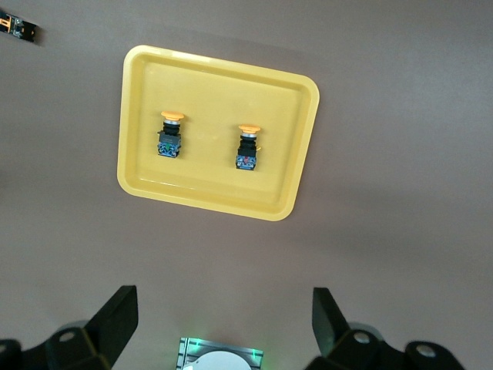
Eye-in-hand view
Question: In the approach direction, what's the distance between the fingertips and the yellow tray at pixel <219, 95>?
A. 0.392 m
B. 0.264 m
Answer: A.

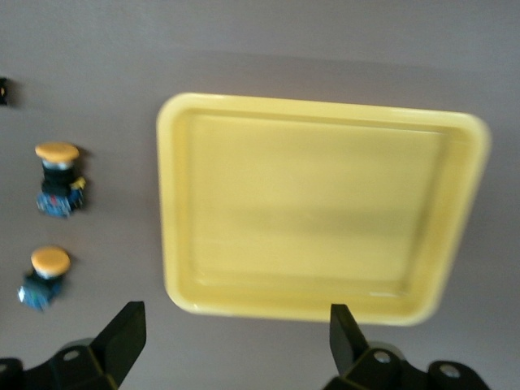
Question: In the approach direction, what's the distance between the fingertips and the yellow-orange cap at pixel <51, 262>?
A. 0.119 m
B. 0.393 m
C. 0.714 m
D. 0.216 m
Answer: D.

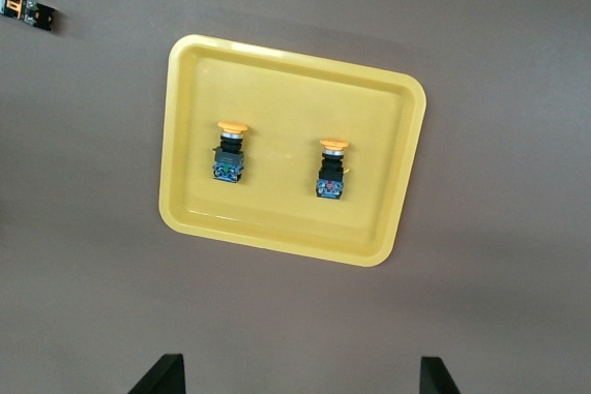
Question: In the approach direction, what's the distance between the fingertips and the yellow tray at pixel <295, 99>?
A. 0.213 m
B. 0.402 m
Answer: B.

